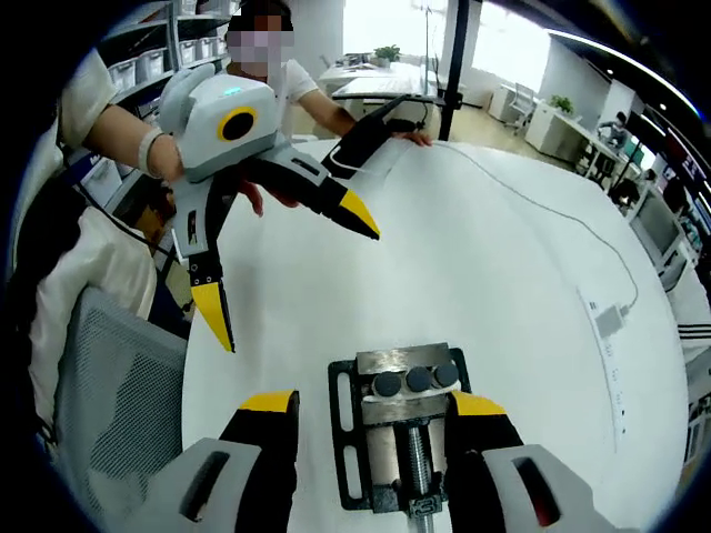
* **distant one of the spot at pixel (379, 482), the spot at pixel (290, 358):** the spot at pixel (290, 358)
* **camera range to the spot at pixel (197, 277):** 12.8 cm
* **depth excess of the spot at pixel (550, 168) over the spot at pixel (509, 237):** 18.5 cm
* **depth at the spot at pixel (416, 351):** 18.7 cm
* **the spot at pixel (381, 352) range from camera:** 18.6 cm
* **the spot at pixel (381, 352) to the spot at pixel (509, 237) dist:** 28.5 cm
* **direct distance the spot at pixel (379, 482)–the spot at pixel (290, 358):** 14.9 cm
